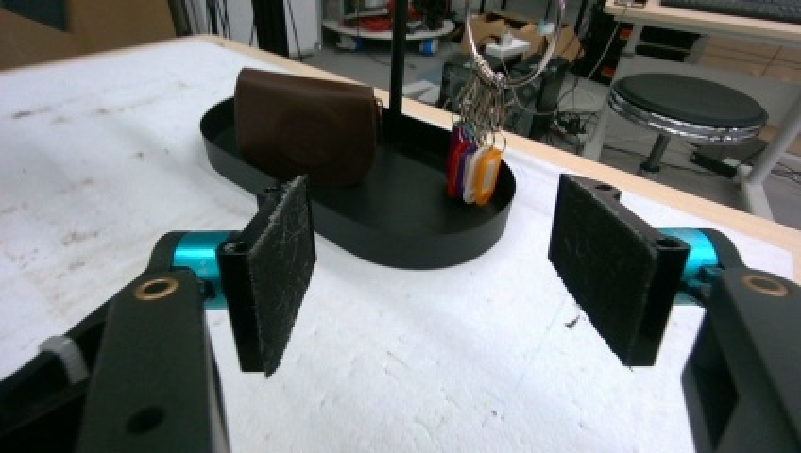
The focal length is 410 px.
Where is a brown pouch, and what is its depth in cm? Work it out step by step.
Position in the image: (306, 119)
Edges: (235, 120), (377, 141)
Span in the image = sqrt((377 - 235)^2 + (141 - 120)^2) = 144 px
Real span: about 11.0 cm
Depth = focal length * real span / span in the image = 410 * 11.0 / 144 = 31.3 cm
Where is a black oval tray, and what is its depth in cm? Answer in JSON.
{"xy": [390, 218], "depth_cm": 31.3}
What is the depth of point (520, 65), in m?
1.659
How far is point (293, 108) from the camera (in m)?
0.296
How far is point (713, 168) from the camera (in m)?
1.698
